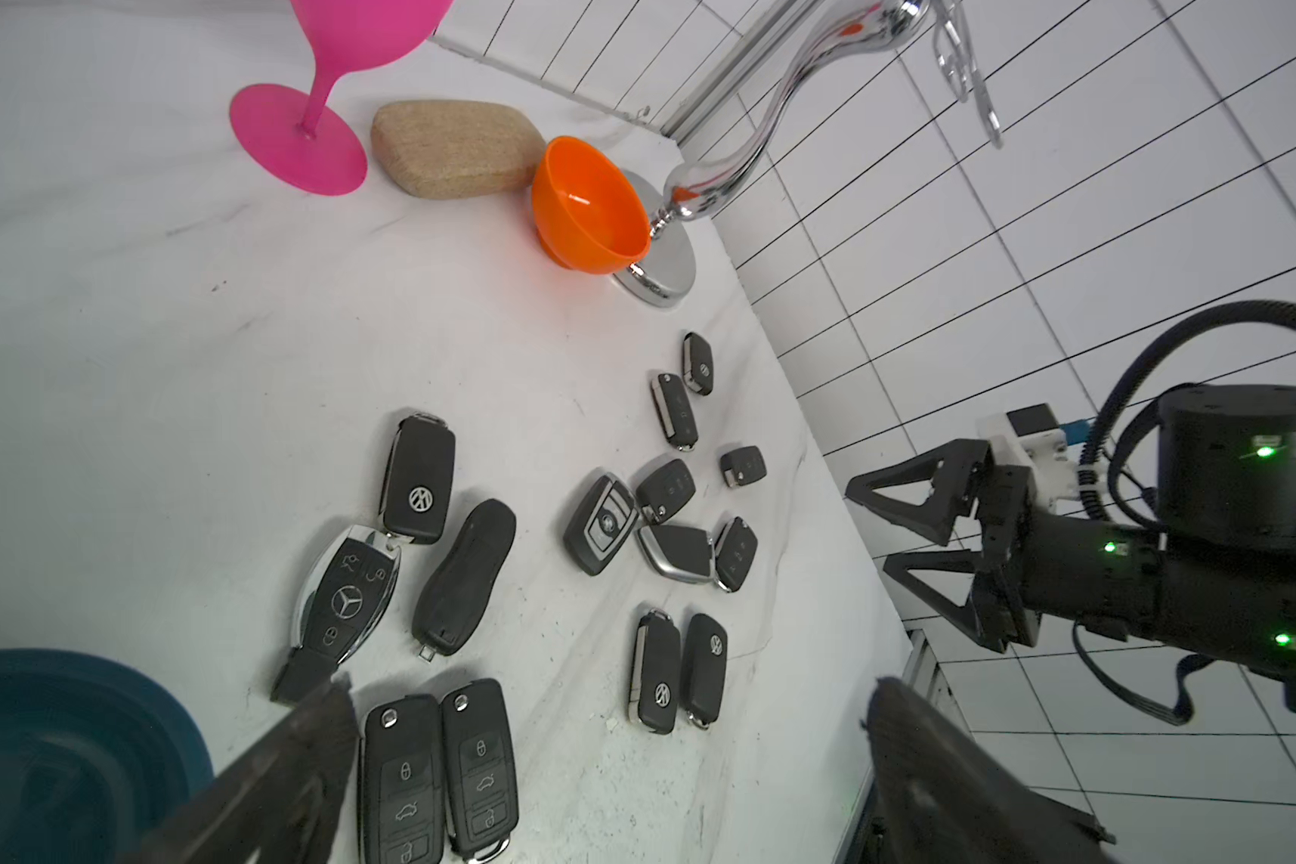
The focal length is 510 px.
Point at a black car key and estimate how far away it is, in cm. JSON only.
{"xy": [472, 707], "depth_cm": 24.5}
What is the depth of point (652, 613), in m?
0.356
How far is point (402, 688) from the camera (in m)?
0.243
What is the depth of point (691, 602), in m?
0.402
